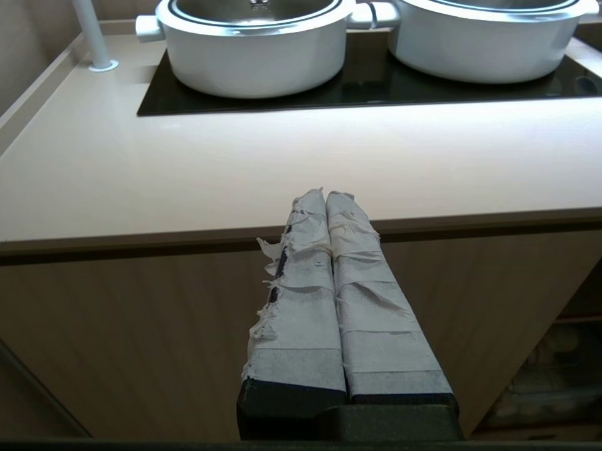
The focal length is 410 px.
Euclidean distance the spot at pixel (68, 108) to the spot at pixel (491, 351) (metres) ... 0.837
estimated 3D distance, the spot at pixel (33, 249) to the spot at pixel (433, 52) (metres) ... 0.687
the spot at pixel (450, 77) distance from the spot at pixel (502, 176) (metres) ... 0.283
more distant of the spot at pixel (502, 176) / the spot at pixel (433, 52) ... spot at pixel (433, 52)
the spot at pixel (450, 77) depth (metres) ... 0.742
